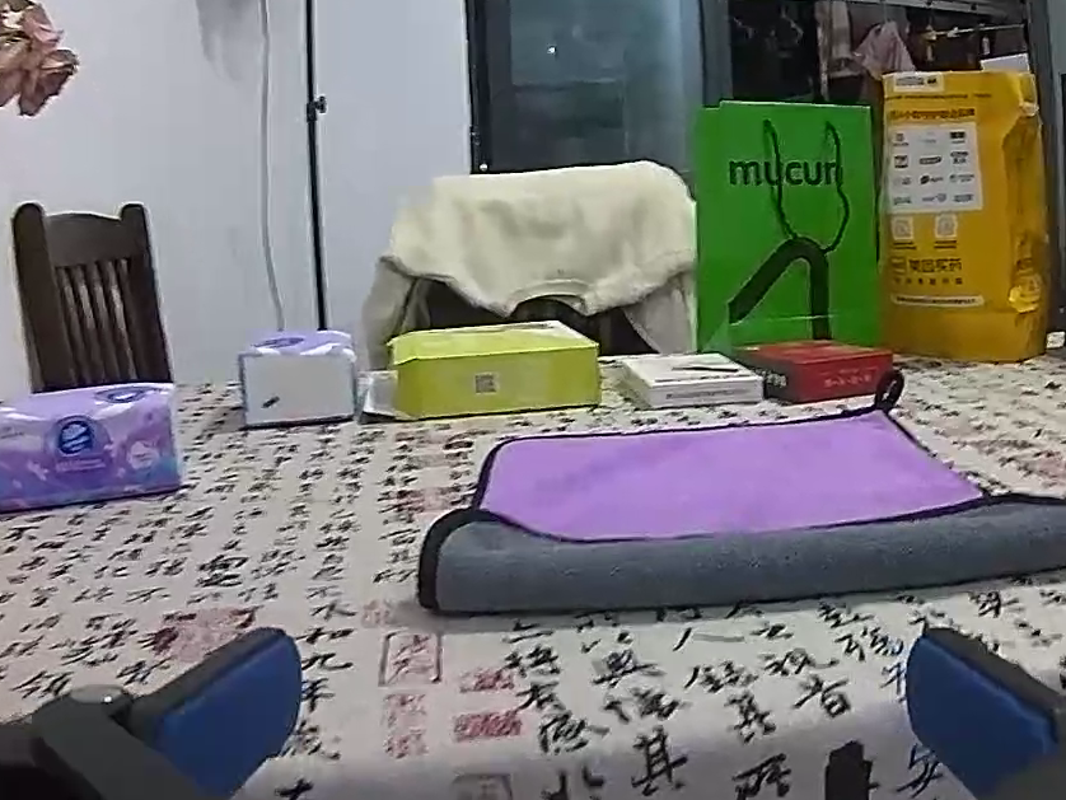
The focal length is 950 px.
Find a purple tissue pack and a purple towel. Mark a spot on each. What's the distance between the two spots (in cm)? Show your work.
Purple tissue pack: pixel (85, 441), depth: about 53.3 cm
Purple towel: pixel (827, 469), depth: about 56.3 cm
Gap in the image plane: about 46.1 cm
Depth gap = 56.3 - 53.3 = 3.0 cm
Straight-line distance = sqrt(gap in the image plane^2 + depth gap^2) = sqrt(46.1^2 + 3.0^2) = 46.2 cm
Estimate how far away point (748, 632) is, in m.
0.359
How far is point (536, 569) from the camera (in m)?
0.381
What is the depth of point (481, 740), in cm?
28.5
